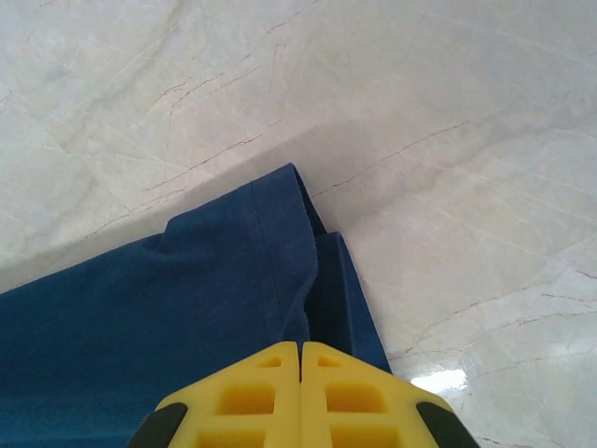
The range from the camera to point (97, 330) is 18 cm.
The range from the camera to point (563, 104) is 15 cm.
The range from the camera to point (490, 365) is 16 cm.
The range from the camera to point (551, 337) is 16 cm.
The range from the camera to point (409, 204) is 16 cm.
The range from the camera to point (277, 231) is 16 cm.
